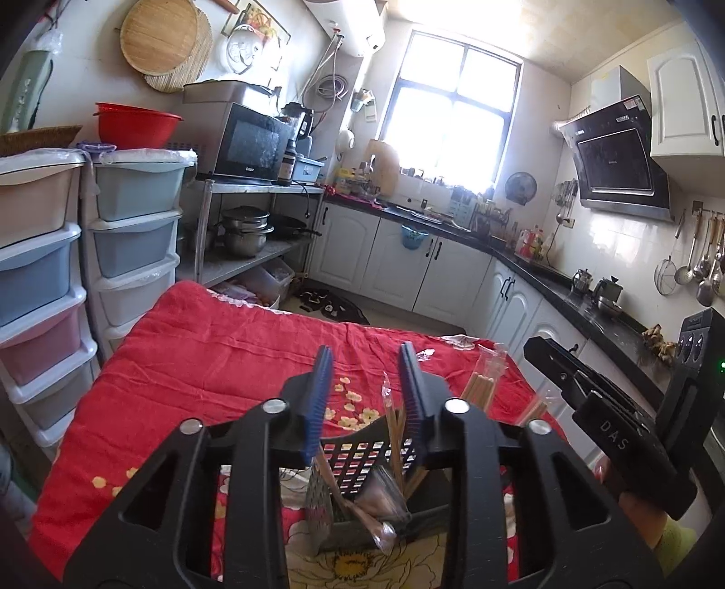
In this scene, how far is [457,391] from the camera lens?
0.465 meters

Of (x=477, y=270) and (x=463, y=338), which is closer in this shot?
(x=463, y=338)

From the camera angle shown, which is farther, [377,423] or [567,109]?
[567,109]

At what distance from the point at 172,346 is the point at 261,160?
0.856m

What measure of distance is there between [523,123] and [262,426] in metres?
2.825

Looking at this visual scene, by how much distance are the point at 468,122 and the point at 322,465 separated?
271.3 centimetres

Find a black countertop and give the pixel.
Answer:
(535, 267)

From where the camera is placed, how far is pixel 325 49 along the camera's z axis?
1.519 meters

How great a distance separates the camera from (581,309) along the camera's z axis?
77.0cm

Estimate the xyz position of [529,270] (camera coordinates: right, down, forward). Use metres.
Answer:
(0.847, -0.093, 1.229)

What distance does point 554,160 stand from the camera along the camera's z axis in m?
1.895

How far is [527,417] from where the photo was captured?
20.1 centimetres

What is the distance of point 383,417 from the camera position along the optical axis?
0.202m

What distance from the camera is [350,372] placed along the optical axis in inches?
17.63

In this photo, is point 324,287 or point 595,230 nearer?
point 595,230

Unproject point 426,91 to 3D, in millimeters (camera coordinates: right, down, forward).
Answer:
(595, -1826, 2062)

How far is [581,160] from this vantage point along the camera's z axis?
4.142 feet

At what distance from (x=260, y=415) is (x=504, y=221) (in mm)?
2448
